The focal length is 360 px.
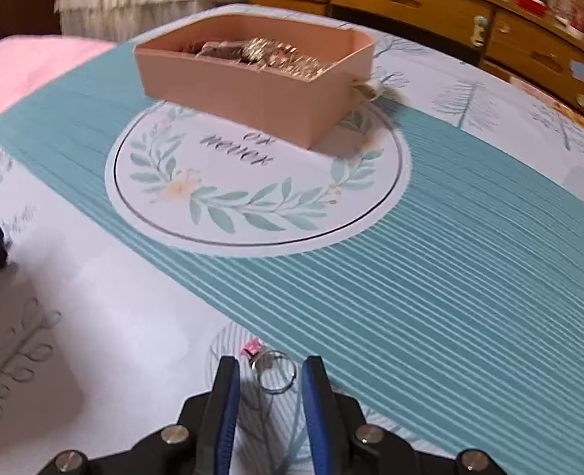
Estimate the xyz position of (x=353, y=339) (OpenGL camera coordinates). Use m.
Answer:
(0.026, -0.042, -0.140)

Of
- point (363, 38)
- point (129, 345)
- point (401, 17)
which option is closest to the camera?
point (129, 345)

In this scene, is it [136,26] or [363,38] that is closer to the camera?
[363,38]

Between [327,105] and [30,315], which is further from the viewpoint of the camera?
[327,105]

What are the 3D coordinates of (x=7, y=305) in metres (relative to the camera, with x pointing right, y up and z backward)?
(-0.152, -0.032, -0.140)

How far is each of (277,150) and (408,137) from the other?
0.096 m

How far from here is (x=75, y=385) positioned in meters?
0.119

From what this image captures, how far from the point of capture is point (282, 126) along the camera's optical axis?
22.0 centimetres

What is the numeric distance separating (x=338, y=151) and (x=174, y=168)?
0.342 ft

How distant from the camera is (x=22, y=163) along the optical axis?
0.724 ft

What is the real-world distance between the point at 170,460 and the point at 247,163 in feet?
0.574

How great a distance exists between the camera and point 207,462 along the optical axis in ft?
0.216

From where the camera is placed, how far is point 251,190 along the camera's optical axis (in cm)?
19.5

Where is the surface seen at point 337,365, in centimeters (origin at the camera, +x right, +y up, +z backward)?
(1.9, -5.0, -13.3)

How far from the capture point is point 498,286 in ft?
0.523

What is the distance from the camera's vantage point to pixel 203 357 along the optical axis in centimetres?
13.2

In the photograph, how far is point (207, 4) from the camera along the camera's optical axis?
1.097 metres

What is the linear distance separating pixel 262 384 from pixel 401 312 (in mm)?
68

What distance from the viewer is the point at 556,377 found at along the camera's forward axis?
12.7cm

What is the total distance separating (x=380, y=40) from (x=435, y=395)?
16.32 inches

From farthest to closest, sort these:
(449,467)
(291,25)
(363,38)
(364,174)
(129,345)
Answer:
(291,25)
(363,38)
(364,174)
(129,345)
(449,467)

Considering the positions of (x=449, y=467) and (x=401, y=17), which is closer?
(x=449, y=467)

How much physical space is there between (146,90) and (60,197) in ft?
0.430
